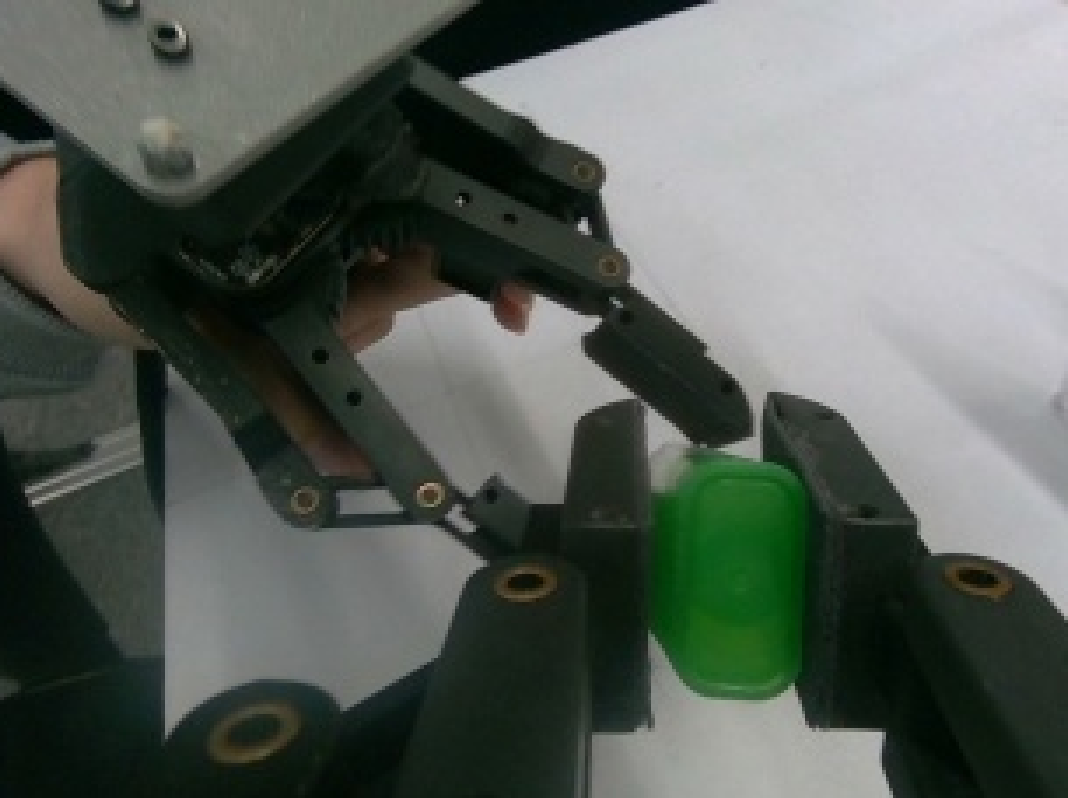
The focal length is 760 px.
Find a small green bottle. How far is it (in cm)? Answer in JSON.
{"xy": [733, 502], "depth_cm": 8.5}
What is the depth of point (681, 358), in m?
0.163
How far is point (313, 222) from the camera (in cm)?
14.6
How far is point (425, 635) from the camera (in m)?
0.223
